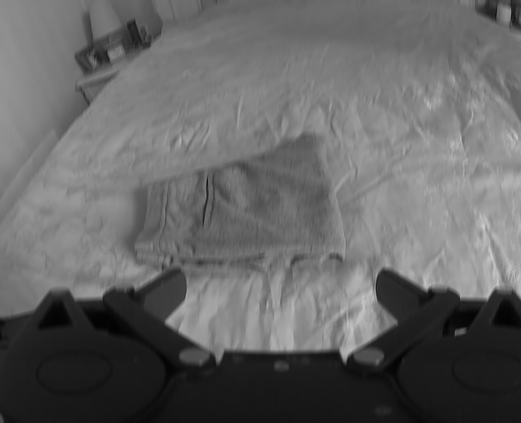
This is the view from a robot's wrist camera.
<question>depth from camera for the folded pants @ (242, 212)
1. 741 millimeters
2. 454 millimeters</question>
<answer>2</answer>
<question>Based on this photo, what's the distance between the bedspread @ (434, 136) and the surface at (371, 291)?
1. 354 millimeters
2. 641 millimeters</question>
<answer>1</answer>
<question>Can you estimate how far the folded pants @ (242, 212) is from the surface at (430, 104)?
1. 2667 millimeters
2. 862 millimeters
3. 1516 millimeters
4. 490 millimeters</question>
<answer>4</answer>
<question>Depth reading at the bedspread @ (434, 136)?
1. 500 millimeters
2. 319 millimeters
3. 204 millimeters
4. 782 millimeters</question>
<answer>1</answer>
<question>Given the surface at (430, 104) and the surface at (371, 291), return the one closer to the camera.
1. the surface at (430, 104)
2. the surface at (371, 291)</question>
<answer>2</answer>
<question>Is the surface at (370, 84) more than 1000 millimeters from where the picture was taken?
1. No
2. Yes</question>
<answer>1</answer>
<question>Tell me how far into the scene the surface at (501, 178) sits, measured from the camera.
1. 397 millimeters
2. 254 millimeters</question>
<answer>1</answer>
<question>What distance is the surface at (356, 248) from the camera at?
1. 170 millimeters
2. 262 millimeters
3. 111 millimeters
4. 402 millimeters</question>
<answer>4</answer>
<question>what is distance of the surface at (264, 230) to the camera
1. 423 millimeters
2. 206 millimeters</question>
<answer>1</answer>
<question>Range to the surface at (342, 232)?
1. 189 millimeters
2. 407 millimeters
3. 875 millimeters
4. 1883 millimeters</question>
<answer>2</answer>
